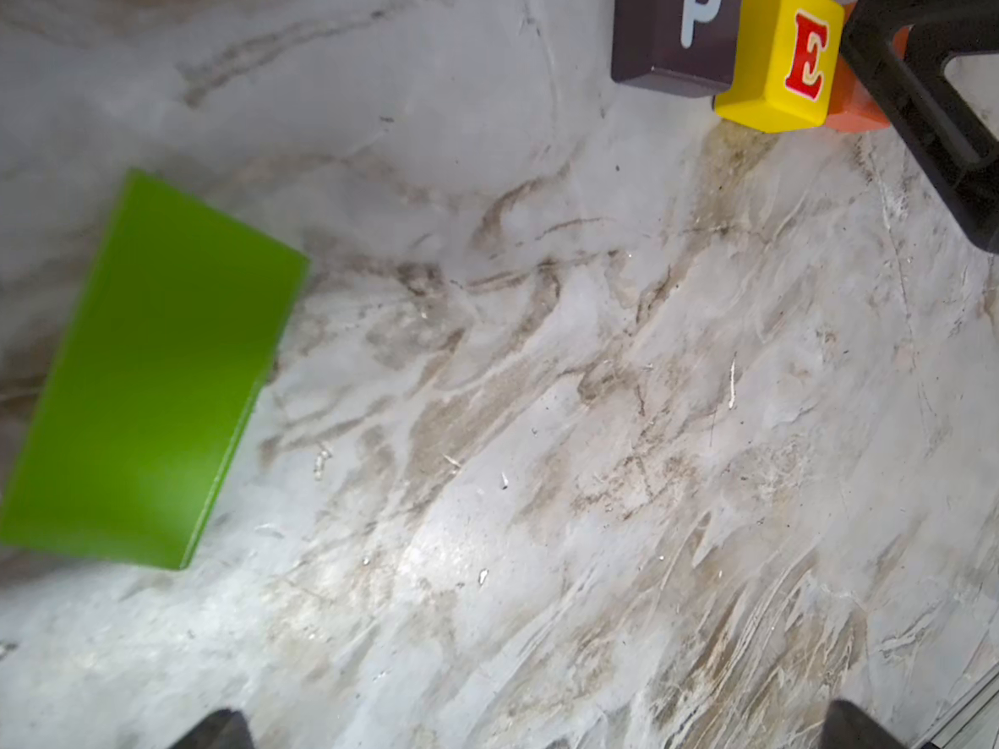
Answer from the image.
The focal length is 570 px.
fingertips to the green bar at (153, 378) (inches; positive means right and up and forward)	-2.5, 1.9, 1.0
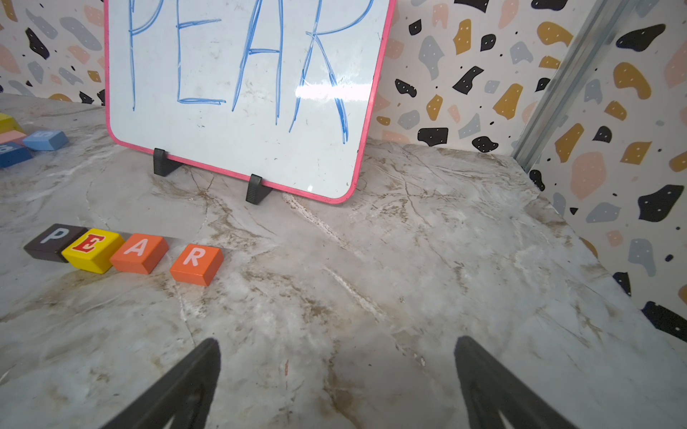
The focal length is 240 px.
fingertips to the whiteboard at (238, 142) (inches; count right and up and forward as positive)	-4.7, 1.2, 8.9
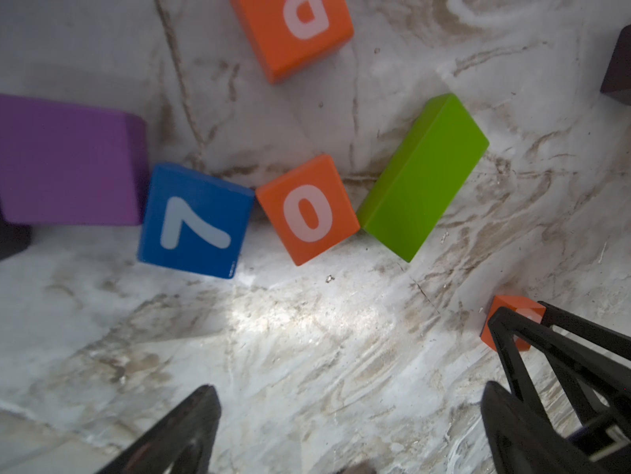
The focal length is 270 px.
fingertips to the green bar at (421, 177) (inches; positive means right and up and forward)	1.2, 2.4, 1.8
